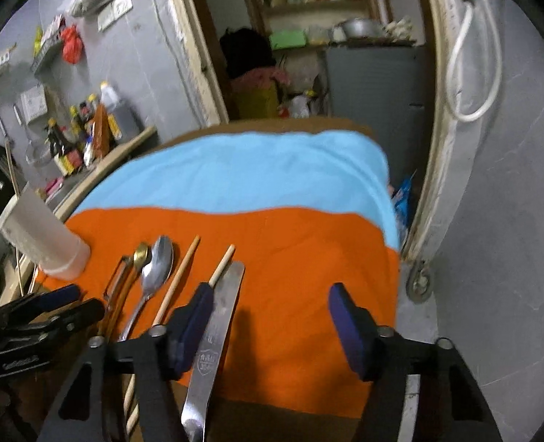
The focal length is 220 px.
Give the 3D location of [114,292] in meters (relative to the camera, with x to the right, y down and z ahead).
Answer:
(-0.146, 0.065, 0.163)

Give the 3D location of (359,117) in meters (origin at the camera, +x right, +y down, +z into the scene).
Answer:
(0.380, -0.453, 0.847)

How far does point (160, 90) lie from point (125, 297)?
2.212 ft

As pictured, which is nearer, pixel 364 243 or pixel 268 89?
pixel 364 243

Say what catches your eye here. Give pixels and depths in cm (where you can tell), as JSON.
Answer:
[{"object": "grey wall", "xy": [504, 220]}, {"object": "knife", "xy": [217, 329], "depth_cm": 13.0}]

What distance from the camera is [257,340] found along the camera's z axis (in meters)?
0.124

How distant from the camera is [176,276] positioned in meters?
0.165

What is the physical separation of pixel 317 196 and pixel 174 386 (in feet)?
0.629

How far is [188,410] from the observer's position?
0.087 metres

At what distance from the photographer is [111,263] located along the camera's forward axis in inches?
7.66

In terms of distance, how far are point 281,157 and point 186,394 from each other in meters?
0.245

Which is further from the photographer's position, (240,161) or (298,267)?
(240,161)

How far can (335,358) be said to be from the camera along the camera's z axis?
0.108m

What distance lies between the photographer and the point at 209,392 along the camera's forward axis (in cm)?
9.6

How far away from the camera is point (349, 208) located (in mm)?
190

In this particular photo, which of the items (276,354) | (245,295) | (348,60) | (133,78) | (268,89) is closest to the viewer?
(276,354)

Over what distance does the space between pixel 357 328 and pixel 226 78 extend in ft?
2.589

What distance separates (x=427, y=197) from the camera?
2.153ft
